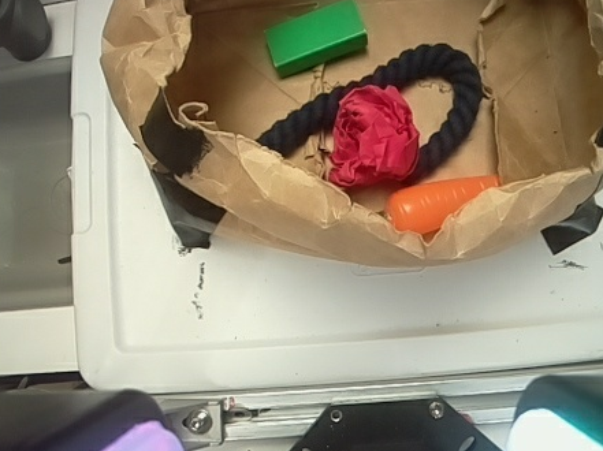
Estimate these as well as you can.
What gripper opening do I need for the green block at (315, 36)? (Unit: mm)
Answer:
around 33 mm
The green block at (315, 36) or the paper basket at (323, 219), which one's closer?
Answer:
the paper basket
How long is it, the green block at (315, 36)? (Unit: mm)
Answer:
around 62 mm
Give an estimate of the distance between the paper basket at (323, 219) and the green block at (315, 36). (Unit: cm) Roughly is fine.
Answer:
around 18 cm
